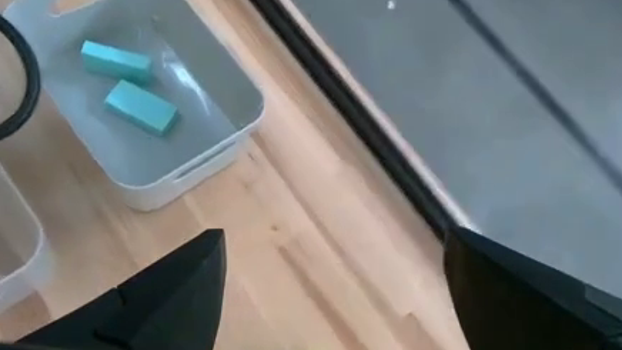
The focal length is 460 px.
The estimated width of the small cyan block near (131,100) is 0.033 m.
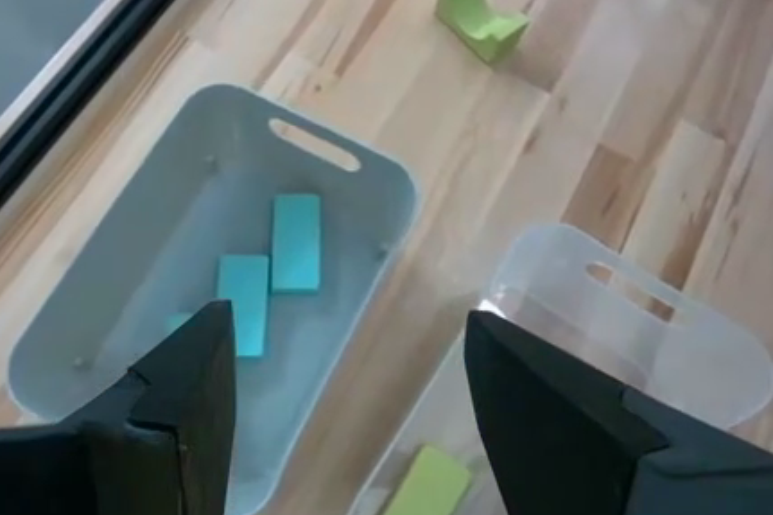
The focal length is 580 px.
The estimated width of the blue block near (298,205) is 0.030 m.
